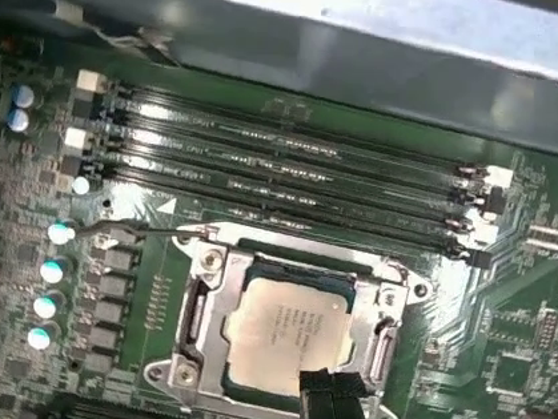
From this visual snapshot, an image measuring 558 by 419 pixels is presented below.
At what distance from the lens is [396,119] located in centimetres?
20.1

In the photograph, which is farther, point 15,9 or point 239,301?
point 239,301

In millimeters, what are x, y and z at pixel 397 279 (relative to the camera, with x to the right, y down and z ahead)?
(47, 28, 208)

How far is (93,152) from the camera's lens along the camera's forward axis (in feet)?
0.63

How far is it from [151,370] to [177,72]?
0.389ft

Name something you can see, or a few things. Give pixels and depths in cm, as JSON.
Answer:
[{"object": "cpu", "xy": [279, 329], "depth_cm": 20.4}]

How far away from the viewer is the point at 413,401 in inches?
8.48

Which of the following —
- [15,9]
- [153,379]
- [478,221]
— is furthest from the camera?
[153,379]

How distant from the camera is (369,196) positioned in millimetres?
204

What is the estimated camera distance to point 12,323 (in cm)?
21.4

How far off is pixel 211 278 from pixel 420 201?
8.7cm

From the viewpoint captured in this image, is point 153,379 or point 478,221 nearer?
point 478,221

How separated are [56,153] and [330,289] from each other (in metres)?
0.12

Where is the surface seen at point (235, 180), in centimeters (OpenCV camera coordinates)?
(-1.7, -1.1, 20.4)

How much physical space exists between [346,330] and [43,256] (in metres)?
0.12

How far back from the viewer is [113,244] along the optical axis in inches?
8.23

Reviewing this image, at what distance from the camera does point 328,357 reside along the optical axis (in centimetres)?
20.5

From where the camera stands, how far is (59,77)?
0.666ft
